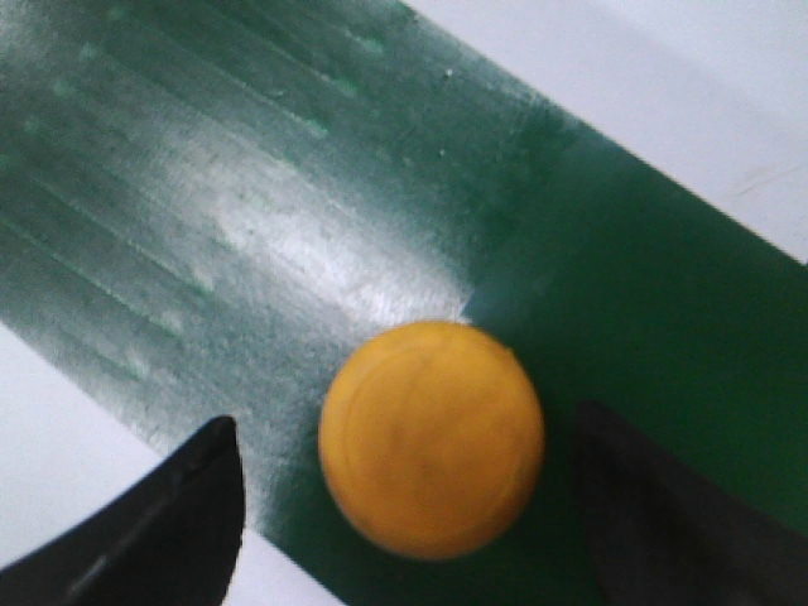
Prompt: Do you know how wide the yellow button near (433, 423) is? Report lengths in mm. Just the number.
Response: 48

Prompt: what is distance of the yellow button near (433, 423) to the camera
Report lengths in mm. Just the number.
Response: 128

